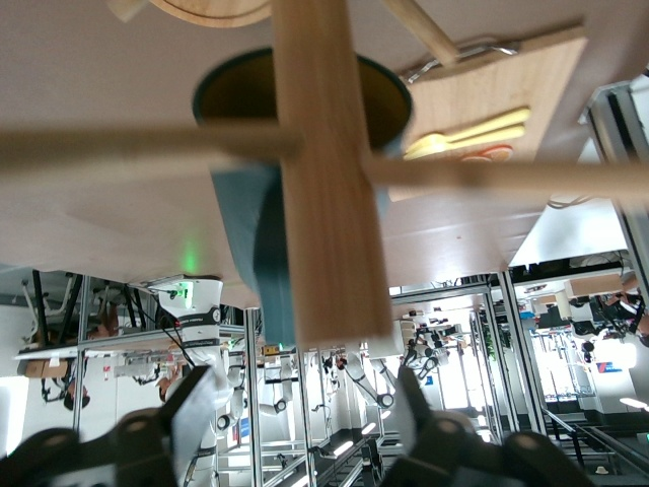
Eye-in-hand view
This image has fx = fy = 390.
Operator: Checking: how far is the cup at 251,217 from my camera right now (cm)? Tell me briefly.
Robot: I'd say 12.5 cm.
